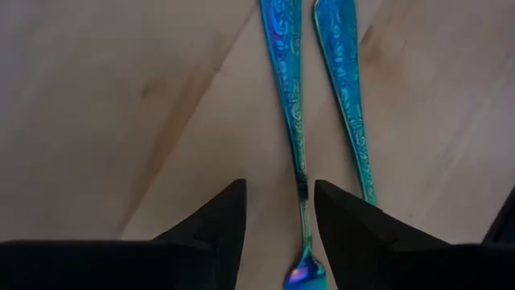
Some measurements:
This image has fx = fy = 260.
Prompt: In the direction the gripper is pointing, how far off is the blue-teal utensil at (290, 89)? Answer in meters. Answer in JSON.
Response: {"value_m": 0.010}

